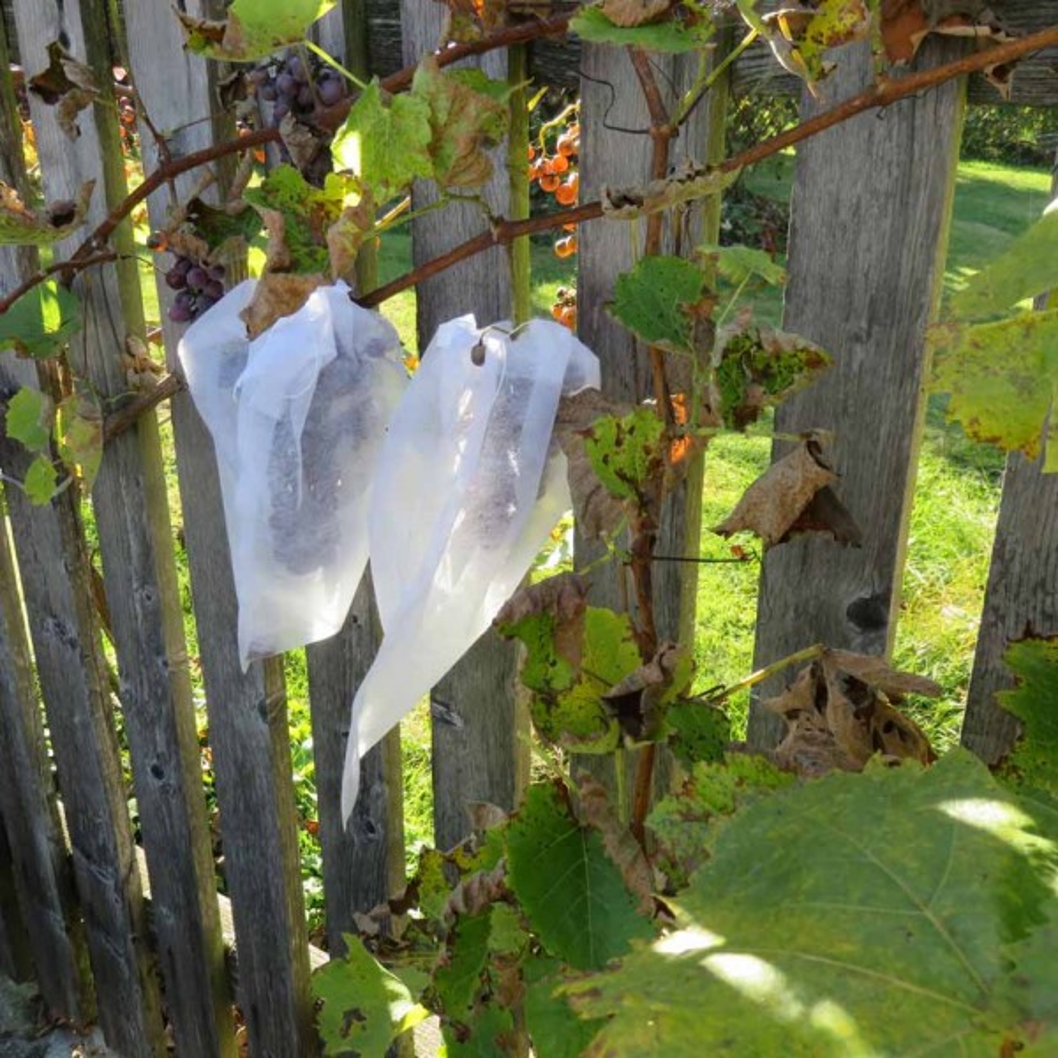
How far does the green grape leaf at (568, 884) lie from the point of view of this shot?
1034 mm
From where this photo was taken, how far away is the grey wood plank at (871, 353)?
1087 mm
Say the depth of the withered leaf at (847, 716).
1005 mm
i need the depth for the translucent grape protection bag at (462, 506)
1034 mm
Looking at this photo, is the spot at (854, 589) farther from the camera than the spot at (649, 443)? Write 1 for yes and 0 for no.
1
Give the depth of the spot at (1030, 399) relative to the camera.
737 mm
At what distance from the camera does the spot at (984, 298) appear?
710 mm
